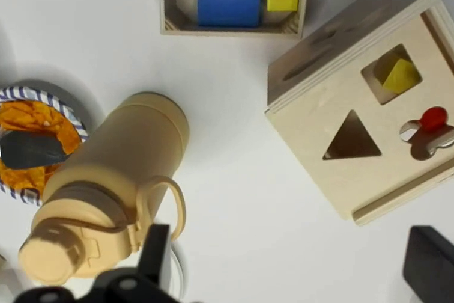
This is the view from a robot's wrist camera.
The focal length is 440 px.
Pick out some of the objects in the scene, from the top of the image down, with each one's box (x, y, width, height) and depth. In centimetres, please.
1. yellow block: [374, 52, 48, 42], 42.5 cm
2. beige water bottle: [19, 93, 170, 192], 30.7 cm

